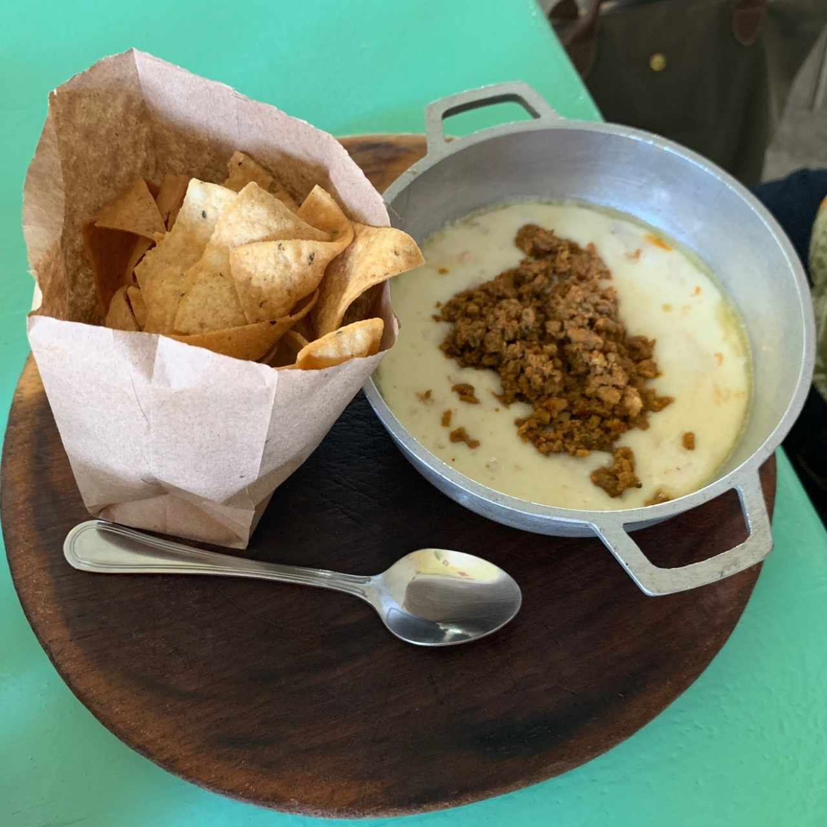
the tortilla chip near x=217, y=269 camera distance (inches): 17.5
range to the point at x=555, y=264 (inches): 21.2
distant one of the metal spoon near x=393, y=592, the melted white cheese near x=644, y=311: melted white cheese
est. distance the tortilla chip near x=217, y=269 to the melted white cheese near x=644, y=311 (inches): 7.5
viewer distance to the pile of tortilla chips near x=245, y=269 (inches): 17.1
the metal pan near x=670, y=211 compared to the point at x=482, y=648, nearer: point at x=482, y=648
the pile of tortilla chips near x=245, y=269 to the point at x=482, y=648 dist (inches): 6.1
